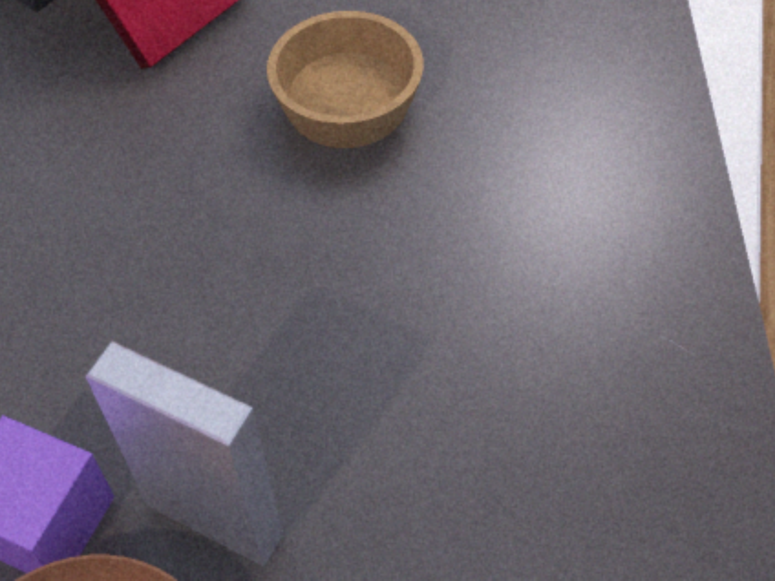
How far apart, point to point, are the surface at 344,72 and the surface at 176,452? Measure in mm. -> 227
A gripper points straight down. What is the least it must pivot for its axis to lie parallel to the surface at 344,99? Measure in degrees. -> 90
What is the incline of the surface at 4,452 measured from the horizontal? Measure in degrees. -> 0
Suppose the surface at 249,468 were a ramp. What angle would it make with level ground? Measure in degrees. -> 90
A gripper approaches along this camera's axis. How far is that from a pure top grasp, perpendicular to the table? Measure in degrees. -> 33
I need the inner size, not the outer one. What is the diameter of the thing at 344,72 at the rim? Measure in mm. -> 59
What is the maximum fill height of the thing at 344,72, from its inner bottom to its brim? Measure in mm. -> 17
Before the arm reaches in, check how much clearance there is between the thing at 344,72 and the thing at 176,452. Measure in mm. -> 155
